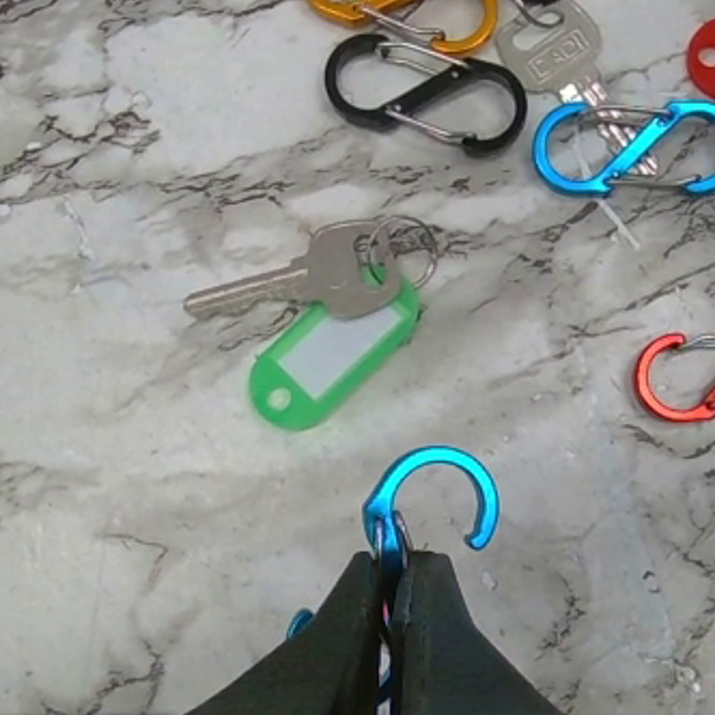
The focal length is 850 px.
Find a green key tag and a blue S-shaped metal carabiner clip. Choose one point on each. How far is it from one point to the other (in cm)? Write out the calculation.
Green key tag: pixel (324, 358), depth ≈ 20.6 cm
Blue S-shaped metal carabiner clip: pixel (653, 123), depth ≈ 20.9 cm
Offset in the image plane ≈ 10.1 cm
Depth offset = 20.9 − 20.6 = 0.3 cm
Distance = √(offset in the image plane² + depth offset²) = √(10.1² + 0.3²) = 10.1 cm
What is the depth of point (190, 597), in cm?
20.5
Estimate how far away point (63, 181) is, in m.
0.209
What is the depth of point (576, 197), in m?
0.213
